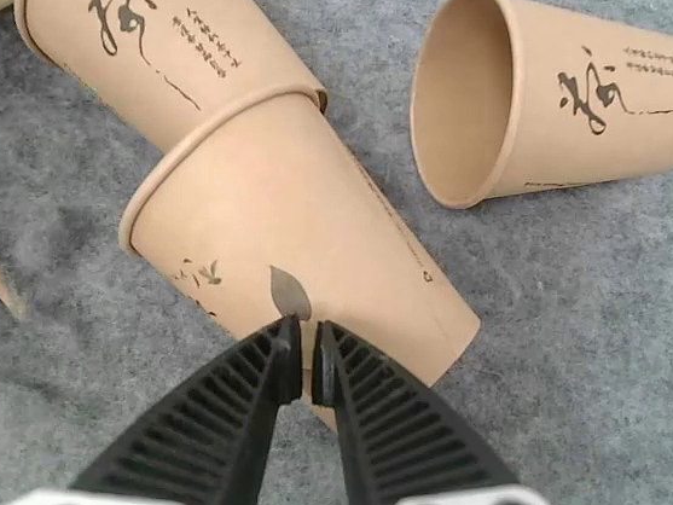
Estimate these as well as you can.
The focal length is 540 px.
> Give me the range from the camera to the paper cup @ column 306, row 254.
Approx. 14.9cm
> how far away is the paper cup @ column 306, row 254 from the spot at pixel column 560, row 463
Approx. 10.7cm
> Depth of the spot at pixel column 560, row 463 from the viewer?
Approx. 17.5cm
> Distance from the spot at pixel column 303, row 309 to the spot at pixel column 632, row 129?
Approx. 11.6cm
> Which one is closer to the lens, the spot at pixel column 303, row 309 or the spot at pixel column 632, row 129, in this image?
The spot at pixel column 303, row 309
